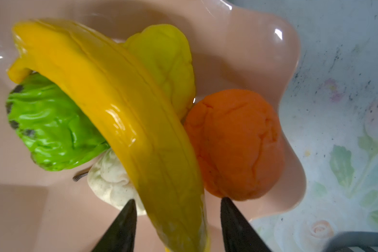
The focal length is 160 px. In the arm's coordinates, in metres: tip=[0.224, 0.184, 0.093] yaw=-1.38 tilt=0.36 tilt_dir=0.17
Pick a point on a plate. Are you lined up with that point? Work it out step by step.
Plate: pixel (254, 45)
Where the gripper would land: (174, 206)
Gap right in the image ≈ 0.056 m
Gap up in the image ≈ 0.092 m
Image right, in the arm's axes = (cos(yaw), sin(yaw)) = (cos(-1.38), sin(-1.38)) = (0.190, -0.982)
Image up, in the arm's axes = (-sin(yaw), cos(yaw)) = (0.982, 0.190)
Move = gap right × image right + gap up × image up = 0.056 × (0.190, -0.982) + 0.092 × (0.982, 0.190) = (0.101, -0.038) m
New position = tip + move = (0.224, 0.184) + (0.101, -0.038) = (0.325, 0.146) m
Distance to move = √(0.101² + (-0.038)²) = 0.108 m
Lined up (within 0.02 m)? 0.108 ≥ 0.02, so no
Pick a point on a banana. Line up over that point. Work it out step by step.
Banana: pixel (117, 112)
Where the gripper would land: (174, 206)
Gap right in the image ≈ -0.023 m
Gap up in the image ≈ 0.052 m
Image right, in the arm's axes = (cos(yaw), sin(yaw)) = (cos(-1.38), sin(-1.38)) = (0.190, -0.982)
Image up, in the arm's axes = (-sin(yaw), cos(yaw)) = (0.982, 0.190)
Move = gap right × image right + gap up × image up = -0.023 × (0.190, -0.982) + 0.052 × (0.982, 0.190) = (0.047, 0.032) m
New position = tip + move = (0.224, 0.184) + (0.047, 0.032) = (0.271, 0.216) m
Distance to move = √(0.047² + 0.032²) = 0.057 m
Lined up already (within 0.02 m)? 0.057 ≥ 0.02, so no
